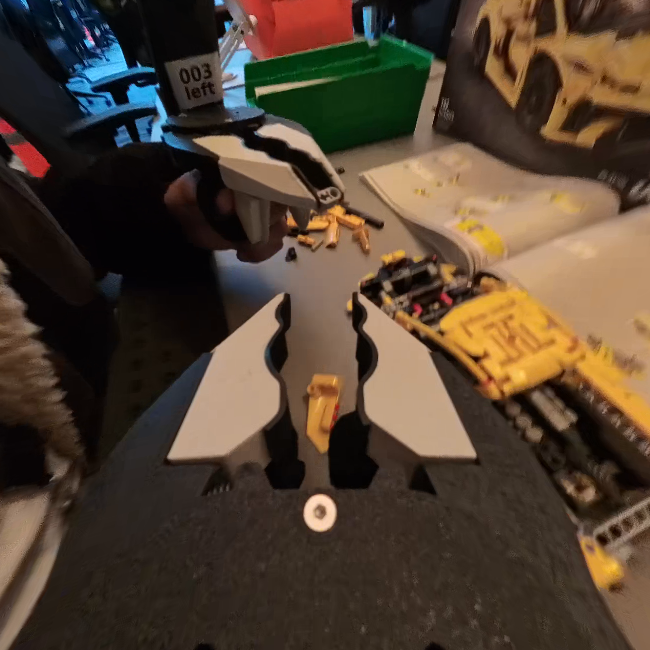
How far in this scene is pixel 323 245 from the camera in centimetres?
34.4

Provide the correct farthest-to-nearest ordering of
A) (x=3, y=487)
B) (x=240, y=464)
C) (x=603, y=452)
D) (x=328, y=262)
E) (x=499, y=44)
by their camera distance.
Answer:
(x=499, y=44) > (x=328, y=262) > (x=603, y=452) > (x=3, y=487) > (x=240, y=464)

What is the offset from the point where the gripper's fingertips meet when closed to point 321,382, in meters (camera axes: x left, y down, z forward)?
(0.002, 0.062, 0.069)

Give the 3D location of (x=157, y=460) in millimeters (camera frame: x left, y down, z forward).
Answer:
(38, 31, 62)

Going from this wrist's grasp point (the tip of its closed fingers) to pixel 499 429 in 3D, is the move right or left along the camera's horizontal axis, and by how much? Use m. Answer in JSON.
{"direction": "right", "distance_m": 0.045}

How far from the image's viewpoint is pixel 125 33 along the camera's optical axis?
2.06 meters

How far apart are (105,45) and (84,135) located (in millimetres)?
5326

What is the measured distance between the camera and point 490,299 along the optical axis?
188 mm

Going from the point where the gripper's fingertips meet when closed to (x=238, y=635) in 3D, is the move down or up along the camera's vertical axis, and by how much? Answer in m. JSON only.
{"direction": "down", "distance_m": 0.058}

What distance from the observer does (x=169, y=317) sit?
264 millimetres

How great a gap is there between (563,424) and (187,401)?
0.20 meters

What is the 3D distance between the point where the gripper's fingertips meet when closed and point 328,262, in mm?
182

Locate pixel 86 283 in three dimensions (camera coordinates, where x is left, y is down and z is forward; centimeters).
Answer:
(19.1, -3.3, 21.9)

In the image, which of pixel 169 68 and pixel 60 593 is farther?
pixel 169 68

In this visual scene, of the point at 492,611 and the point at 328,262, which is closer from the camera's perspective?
the point at 492,611

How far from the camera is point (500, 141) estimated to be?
0.41 metres

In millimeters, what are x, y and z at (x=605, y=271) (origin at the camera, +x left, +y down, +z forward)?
(-247, -48, 241)

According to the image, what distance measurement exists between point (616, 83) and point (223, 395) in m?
0.49

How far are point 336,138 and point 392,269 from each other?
0.34 meters

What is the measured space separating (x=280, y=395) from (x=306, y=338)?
0.19 m

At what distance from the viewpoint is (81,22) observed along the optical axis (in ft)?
11.71

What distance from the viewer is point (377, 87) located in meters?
0.43

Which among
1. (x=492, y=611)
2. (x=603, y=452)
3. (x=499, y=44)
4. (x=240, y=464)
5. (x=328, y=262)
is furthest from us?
(x=499, y=44)

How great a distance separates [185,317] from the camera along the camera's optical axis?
26.4cm

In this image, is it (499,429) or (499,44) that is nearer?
(499,429)

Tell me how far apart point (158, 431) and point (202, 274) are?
0.27 metres

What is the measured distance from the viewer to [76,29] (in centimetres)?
348.1
